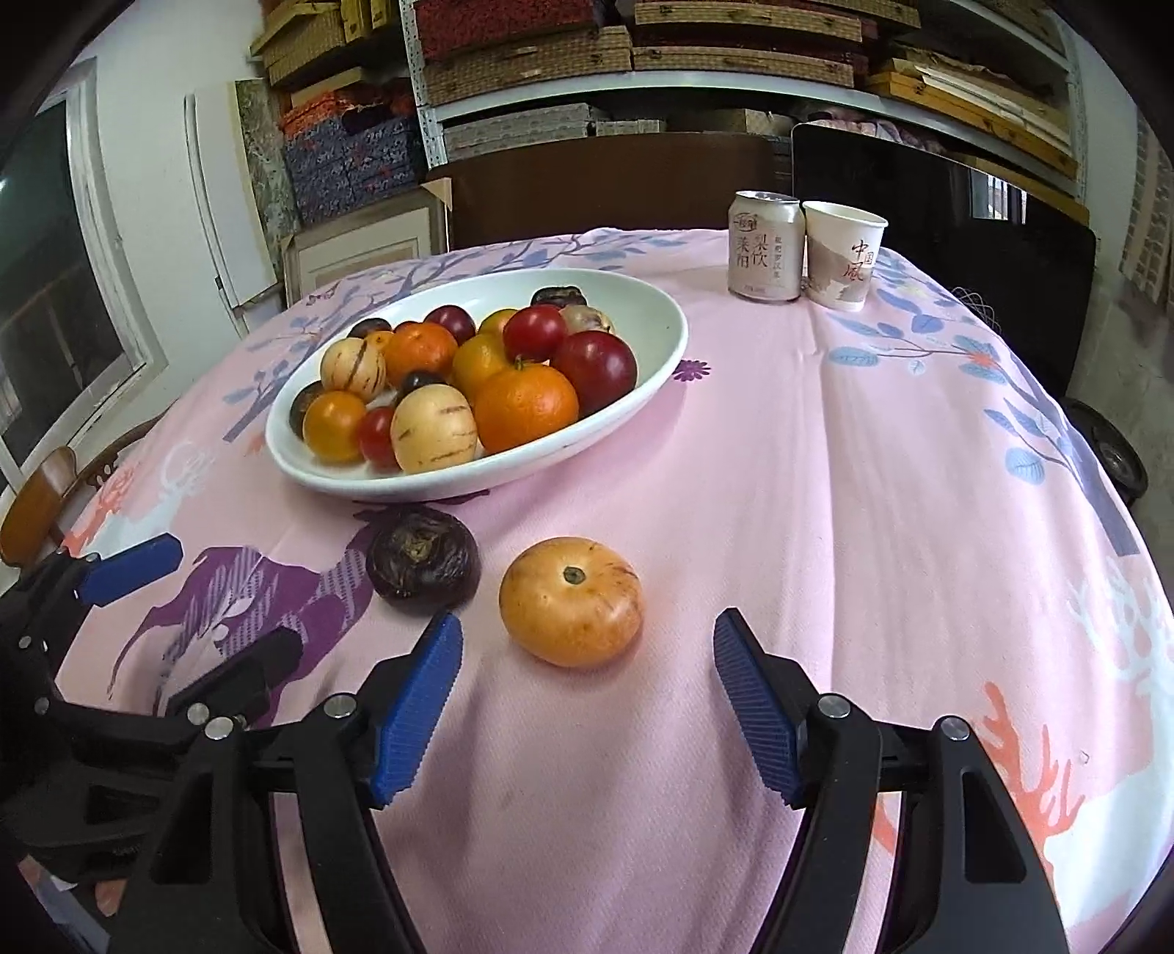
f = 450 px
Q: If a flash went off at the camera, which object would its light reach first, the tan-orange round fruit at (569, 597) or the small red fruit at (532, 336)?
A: the tan-orange round fruit
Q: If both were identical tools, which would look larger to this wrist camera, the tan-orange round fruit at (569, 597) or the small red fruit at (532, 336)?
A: the tan-orange round fruit
